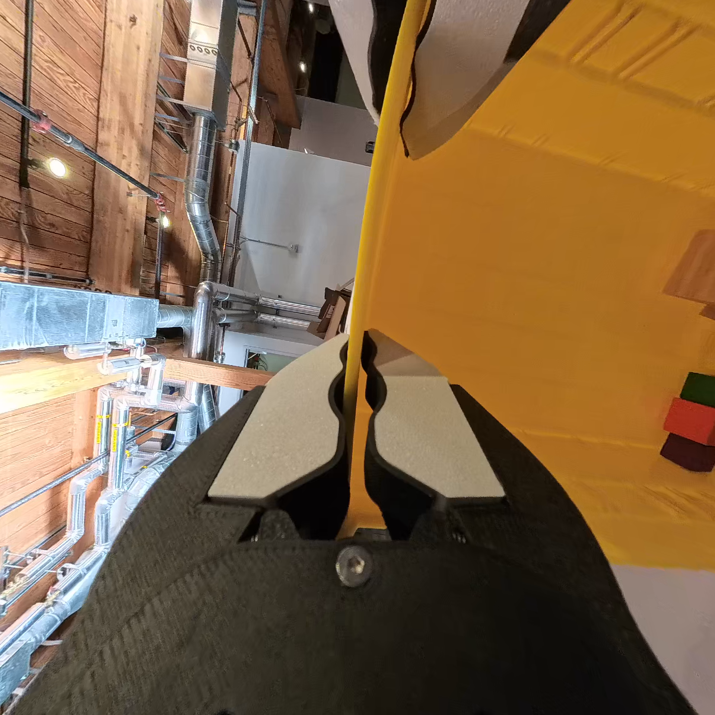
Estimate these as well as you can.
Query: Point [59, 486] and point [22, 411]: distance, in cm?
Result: 91.1 cm
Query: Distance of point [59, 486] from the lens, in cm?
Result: 279.0 cm
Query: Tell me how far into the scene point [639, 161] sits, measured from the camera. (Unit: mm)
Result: 179 mm
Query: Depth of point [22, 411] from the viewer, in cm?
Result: 234.2 cm
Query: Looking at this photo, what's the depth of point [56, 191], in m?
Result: 2.297 m
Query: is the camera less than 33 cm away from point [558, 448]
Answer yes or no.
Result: Yes
